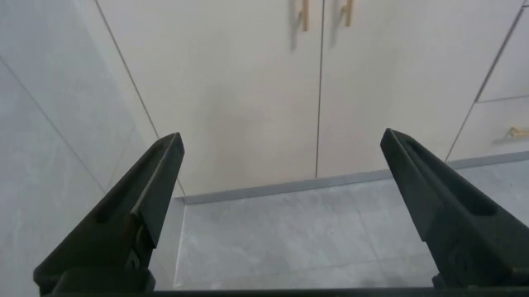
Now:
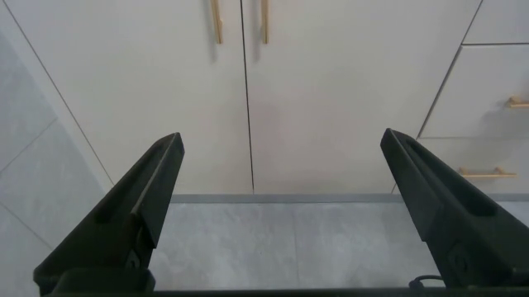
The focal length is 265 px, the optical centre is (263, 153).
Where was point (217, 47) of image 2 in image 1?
[299, 35]
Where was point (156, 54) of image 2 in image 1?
[240, 47]
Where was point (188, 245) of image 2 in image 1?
[259, 236]
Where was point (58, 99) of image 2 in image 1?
[138, 104]
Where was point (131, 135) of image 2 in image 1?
[205, 133]
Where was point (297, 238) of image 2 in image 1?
[361, 216]
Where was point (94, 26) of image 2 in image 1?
[184, 26]
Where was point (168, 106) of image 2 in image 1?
[245, 99]
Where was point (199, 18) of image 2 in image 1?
[285, 9]
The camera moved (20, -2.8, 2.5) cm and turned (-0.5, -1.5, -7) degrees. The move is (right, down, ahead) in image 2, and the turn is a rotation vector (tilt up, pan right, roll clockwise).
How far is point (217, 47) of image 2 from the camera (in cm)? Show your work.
In image 1: (299, 35)
Lens distortion: small
Corrected for the turn = (299, 35) rotated by (0.5, 1.5, 7) degrees = (321, 37)
Disparity in x = 321 - 217 = 104 px
Pixels from centre = 321 - 263 = 58 px
Depth = (focal length × move right - pixels from centre × move ahead) / disparity = (265 × 20 - 58 × 2.5) / 104 = (5300 - 145) / 104 = 5155 / 104 = 49.6 cm
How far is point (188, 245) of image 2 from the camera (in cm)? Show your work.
In image 1: (259, 236)
Lens distortion: small
Corrected for the turn = (259, 236) rotated by (0.5, 1.5, 7) degrees = (256, 233)
Disparity in x = 256 - 188 = 68 px
Pixels from centre = 256 - 263 = -7 px
Depth = (focal length × move right - pixels from centre × move ahead) / disparity = (265 × 20 - (-7) × 2.5) / 68 = (5300 - (-17.5)) / 68 = 5317.5 / 68 = 78.2 cm
